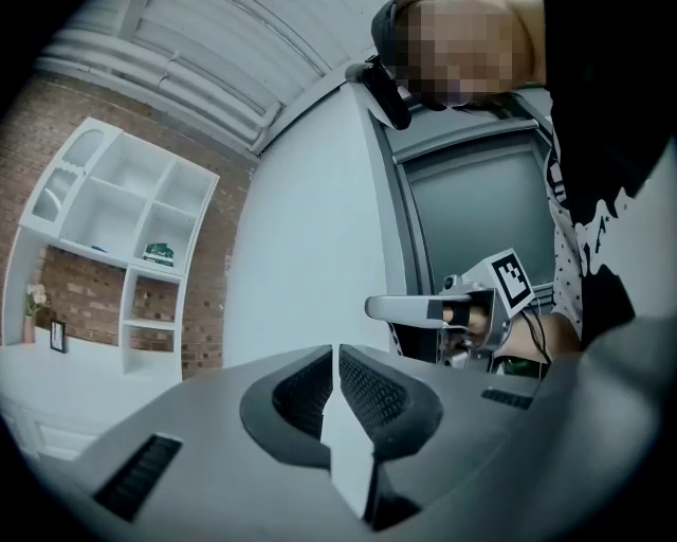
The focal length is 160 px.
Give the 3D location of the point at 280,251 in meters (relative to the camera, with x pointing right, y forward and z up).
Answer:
(-0.252, 0.684, 0.080)

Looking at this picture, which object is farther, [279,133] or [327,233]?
[279,133]

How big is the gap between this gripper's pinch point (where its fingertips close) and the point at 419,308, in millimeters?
78

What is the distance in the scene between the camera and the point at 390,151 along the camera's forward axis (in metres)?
0.796

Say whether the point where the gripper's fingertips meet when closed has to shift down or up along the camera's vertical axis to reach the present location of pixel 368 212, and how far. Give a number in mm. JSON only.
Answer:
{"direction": "up", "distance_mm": 224}

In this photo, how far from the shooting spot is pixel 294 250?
0.624 m

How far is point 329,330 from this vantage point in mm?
434

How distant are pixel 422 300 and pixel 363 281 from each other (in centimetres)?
27.4

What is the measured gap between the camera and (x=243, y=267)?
909mm

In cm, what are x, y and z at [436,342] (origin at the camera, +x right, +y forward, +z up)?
(11.2, 15.6, -8.4)

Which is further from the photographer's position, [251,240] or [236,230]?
[236,230]

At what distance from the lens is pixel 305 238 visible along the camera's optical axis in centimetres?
60.3

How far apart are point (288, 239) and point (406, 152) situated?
793 millimetres

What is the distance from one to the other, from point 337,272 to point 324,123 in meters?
1.022

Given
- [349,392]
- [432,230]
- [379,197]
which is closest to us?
[349,392]

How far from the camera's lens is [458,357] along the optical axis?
0.139 metres

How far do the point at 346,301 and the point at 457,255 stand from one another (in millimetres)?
508

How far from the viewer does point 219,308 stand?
0.957 m

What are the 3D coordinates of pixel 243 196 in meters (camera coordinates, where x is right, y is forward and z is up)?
(-0.837, 1.236, 0.652)

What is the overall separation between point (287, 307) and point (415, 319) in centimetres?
51.4

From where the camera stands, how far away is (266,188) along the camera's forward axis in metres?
1.024

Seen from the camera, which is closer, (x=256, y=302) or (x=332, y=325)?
(x=332, y=325)

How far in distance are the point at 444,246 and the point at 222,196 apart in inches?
60.95

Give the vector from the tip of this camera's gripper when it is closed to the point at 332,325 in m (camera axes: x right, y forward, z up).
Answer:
(-0.022, 0.323, -0.104)

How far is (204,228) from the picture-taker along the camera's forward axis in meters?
0.939

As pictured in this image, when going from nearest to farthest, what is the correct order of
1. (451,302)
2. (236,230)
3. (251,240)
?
(451,302) → (251,240) → (236,230)

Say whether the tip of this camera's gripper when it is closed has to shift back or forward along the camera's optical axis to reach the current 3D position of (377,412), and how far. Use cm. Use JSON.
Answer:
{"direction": "back", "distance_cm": 3.9}
